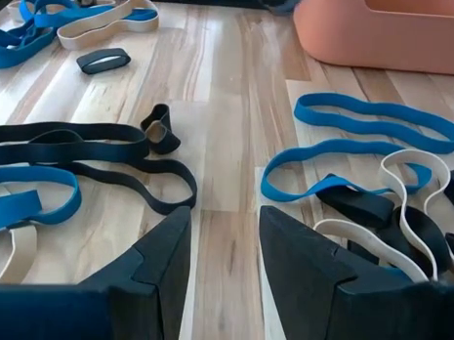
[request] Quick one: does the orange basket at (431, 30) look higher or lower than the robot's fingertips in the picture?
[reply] In the picture, the orange basket at (431, 30) appears higher than the robot's fingertips.
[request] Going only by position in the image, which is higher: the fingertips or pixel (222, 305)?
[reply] In the image, the fingertips appear higher than pixel (222, 305).
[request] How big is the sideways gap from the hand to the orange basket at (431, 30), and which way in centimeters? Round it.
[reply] It comes to 24 centimetres to the right.
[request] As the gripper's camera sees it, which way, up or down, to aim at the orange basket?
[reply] Nudge it up.
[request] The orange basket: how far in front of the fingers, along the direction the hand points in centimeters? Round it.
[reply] Around 28 centimetres to go.
